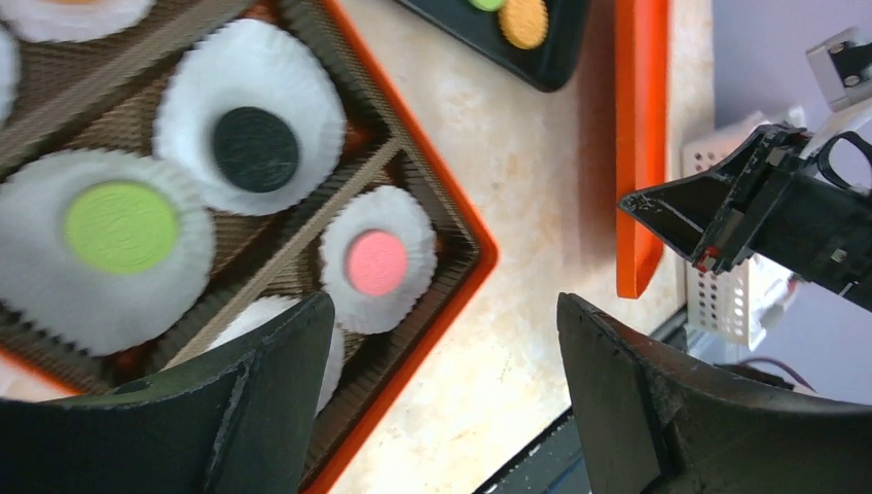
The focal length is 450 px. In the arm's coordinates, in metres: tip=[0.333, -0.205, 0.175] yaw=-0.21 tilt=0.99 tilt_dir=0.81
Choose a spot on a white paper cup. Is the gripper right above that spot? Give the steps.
White paper cup: at (104, 290)
Spot straight below the gripper: (293, 265)
Error right in the image: about -0.091 m
Error up in the image: about -0.007 m
Image right, in the arm's axes = (cos(yaw), sin(yaw)) = (cos(-0.21), sin(-0.21)) = (0.978, -0.208)
Image up, in the arm's axes = (-sin(yaw), cos(yaw)) = (0.208, 0.978)
Move = error right * image right + error up * image up = -0.091 * (0.978, -0.208) + (-0.007) * (0.208, 0.978) = (-0.090, 0.012) m
New position = tip + move = (0.333, -0.205) + (-0.090, 0.012) = (0.243, -0.193) m
Distance to move = sqrt((-0.090)^2 + 0.012^2) = 0.091 m
Lined up (within 0.02 m)? 0.091 >= 0.02, so no
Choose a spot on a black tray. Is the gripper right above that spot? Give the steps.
Black tray: at (543, 66)
Spot straight below the gripper: (293, 265)
Error right in the image: about 0.226 m
Error up in the image: about 0.160 m
Image right, in the arm's axes = (cos(yaw), sin(yaw)) = (cos(-0.21), sin(-0.21)) = (0.978, -0.208)
Image up, in the arm's axes = (-sin(yaw), cos(yaw)) = (0.208, 0.978)
Move = error right * image right + error up * image up = 0.226 * (0.978, -0.208) + 0.160 * (0.208, 0.978) = (0.254, 0.109) m
New position = tip + move = (0.333, -0.205) + (0.254, 0.109) = (0.587, -0.096) m
Distance to move = sqrt(0.254^2 + 0.109^2) = 0.276 m
Lined up (within 0.02 m)? 0.276 >= 0.02, so no
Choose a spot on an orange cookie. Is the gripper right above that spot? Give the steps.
Orange cookie: at (528, 31)
Spot straight below the gripper: (293, 265)
Error right in the image: about 0.197 m
Error up in the image: about 0.180 m
Image right, in the arm's axes = (cos(yaw), sin(yaw)) = (cos(-0.21), sin(-0.21)) = (0.978, -0.208)
Image up, in the arm's axes = (-sin(yaw), cos(yaw)) = (0.208, 0.978)
Move = error right * image right + error up * image up = 0.197 * (0.978, -0.208) + 0.180 * (0.208, 0.978) = (0.230, 0.135) m
New position = tip + move = (0.333, -0.205) + (0.230, 0.135) = (0.563, -0.070) m
Distance to move = sqrt(0.230^2 + 0.135^2) = 0.267 m
Lined up (within 0.02 m)? 0.267 >= 0.02, so no
